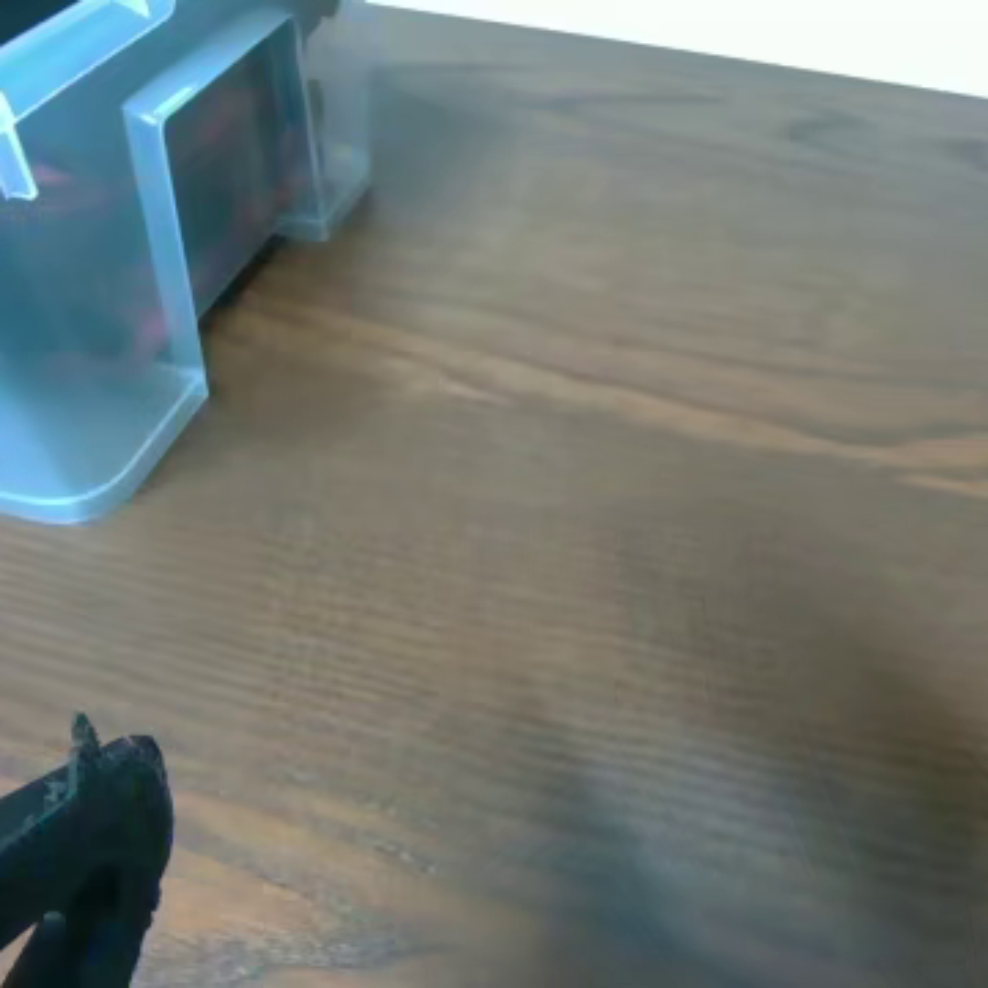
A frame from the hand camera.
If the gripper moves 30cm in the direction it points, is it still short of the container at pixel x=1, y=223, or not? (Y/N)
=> N
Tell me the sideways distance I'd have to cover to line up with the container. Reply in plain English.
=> About 14.6cm left.
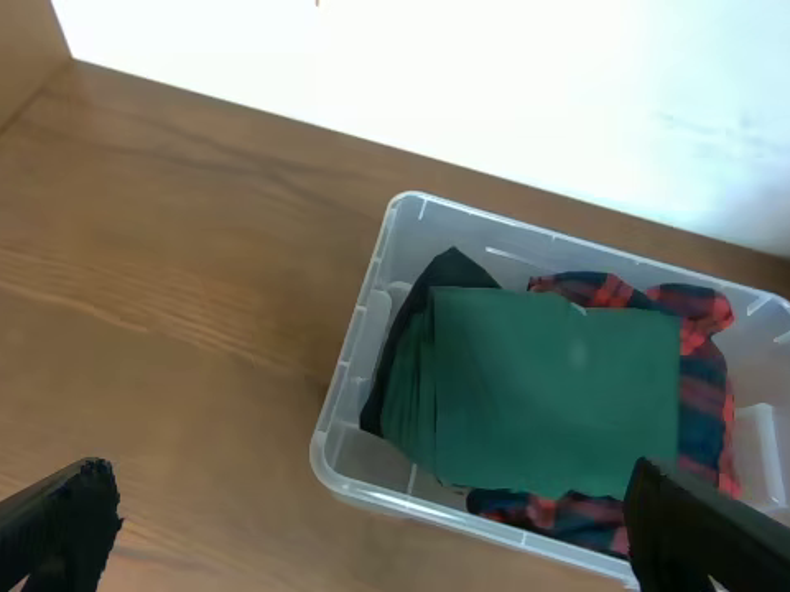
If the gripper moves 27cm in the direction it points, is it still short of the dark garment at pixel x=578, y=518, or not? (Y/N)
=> N
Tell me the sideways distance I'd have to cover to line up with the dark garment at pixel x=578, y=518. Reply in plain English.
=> About 15.7cm right.
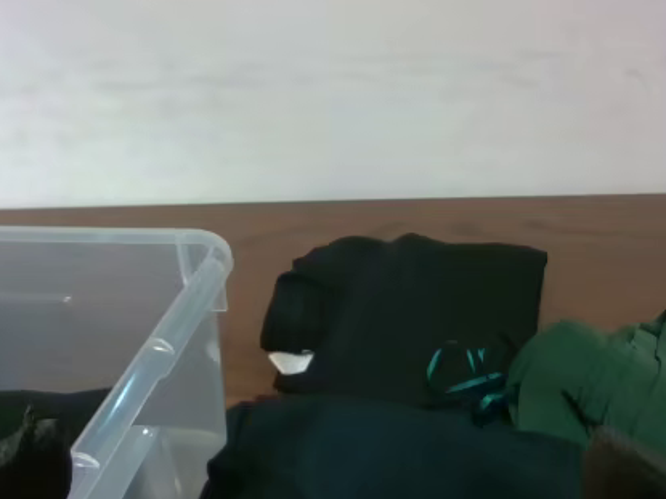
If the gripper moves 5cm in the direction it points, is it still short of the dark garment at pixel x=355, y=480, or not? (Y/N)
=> Y
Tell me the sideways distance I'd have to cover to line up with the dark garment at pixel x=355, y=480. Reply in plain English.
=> About 1.4cm right.
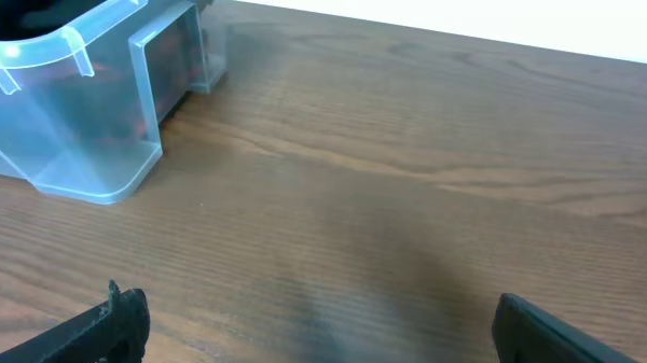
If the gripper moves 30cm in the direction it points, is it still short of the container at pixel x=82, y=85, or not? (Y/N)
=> N
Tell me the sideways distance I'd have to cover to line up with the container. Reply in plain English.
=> About 14.6cm left.
